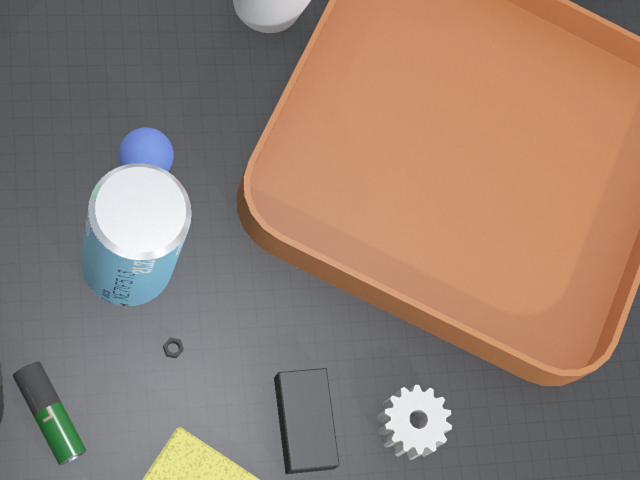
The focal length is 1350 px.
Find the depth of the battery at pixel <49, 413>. about 35.9 inches
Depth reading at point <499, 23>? about 43.4 inches
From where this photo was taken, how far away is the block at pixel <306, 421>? about 37.3 inches
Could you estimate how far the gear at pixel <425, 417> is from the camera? about 38.1 inches
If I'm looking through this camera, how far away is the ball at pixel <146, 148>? about 38.0 inches
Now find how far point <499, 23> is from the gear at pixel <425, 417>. about 13.4 inches
